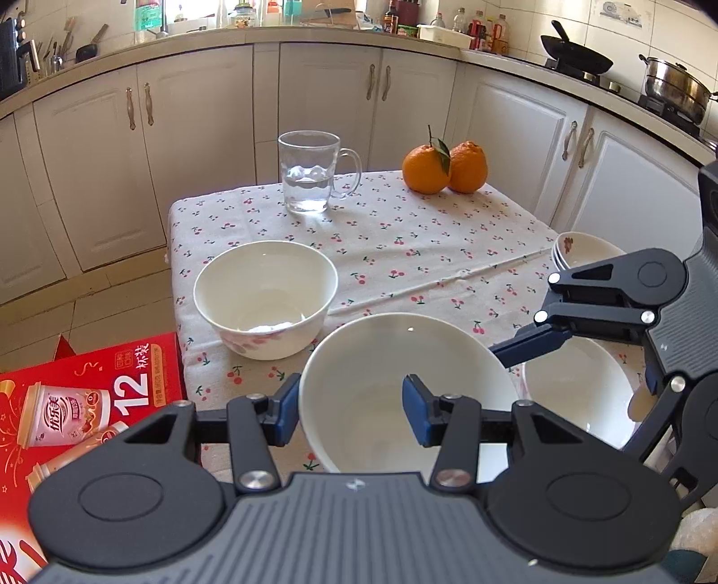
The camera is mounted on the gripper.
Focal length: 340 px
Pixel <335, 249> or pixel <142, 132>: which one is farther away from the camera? Pixel <142, 132> lies farther out.
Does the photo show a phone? No.
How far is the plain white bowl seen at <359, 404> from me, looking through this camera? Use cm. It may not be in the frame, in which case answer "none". 17.3 centimetres, roughly.
